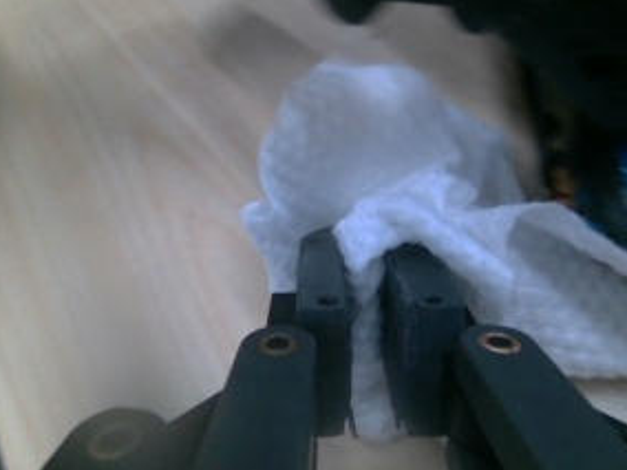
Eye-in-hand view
depth reading for the wipe at (402,184) - 9.6 centimeters
front-most of the spot at (131,51), the spot at (416,283) - the spot at (416,283)
range to the spot at (524,120) - 13.1 centimeters
range to the spot at (25,29) - 19.9 centimeters
depth of the spot at (58,382) - 12.5 centimeters
the spot at (157,279) camera range - 13.2 centimeters
the spot at (58,382) → the spot at (416,283) length - 10.1 centimeters
the spot at (109,378) camera depth - 12.2 centimeters
